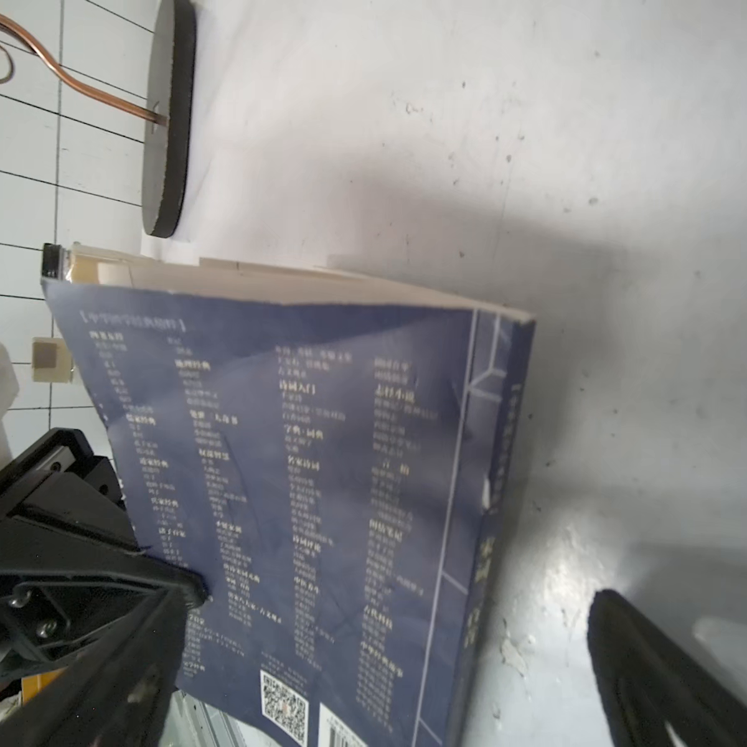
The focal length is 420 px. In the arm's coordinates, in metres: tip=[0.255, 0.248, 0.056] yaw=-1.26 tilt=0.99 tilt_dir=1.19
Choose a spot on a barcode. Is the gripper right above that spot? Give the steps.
Barcode: at (284, 706)
Where the gripper would land: (446, 589)
Error right in the picture ≈ -0.088 m
Error up in the picture ≈ -0.066 m
Picture right, in the arm's axes = (cos(yaw), sin(yaw)) = (cos(-1.26), sin(-1.26)) = (0.306, -0.952)
Picture up, in the arm's axes = (-sin(yaw), cos(yaw)) = (0.952, 0.306)
Move = error right · picture right + error up · picture up = -0.088 · (0.306, -0.952) + (-0.066) · (0.952, 0.306) = (-0.090, 0.064) m
Goal = tip + move = (0.255, 0.248) + (-0.090, 0.064) = (0.165, 0.312) m
Length of the move = √((-0.090)² + 0.064²) = 0.110 m
Lined up (within 0.02 m)? 0.110 ≥ 0.02, so no
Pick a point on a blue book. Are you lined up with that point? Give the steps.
Blue book: at (309, 403)
Where the gripper would land: (446, 589)
Error right in the picture ≈ -0.020 m
Error up in the picture ≈ 0.044 m
Picture right, in the arm's axes = (cos(yaw), sin(yaw)) = (cos(-1.26), sin(-1.26)) = (0.306, -0.952)
Picture up, in the arm's axes = (-sin(yaw), cos(yaw)) = (0.952, 0.306)
Move = error right · picture right + error up · picture up = -0.020 · (0.306, -0.952) + 0.044 · (0.952, 0.306) = (0.036, 0.033) m
Goal = tip + move = (0.255, 0.248) + (0.036, 0.033) = (0.291, 0.281) m
Length of the move = √(0.036² + 0.033²) = 0.049 m
Lined up (within 0.02 m)? 0.049 ≥ 0.02, so no
